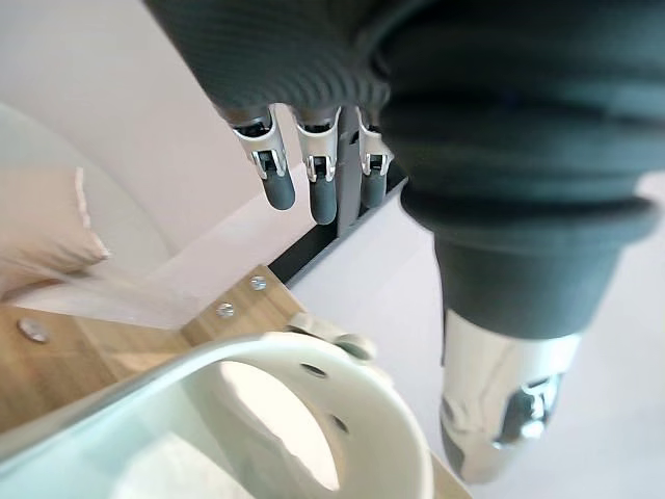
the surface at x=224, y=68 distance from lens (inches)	2.7
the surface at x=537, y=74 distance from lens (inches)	1.7
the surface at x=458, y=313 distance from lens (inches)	2.9
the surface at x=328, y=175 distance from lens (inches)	5.7
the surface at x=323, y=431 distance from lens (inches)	4.5
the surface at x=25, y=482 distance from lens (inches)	2.7
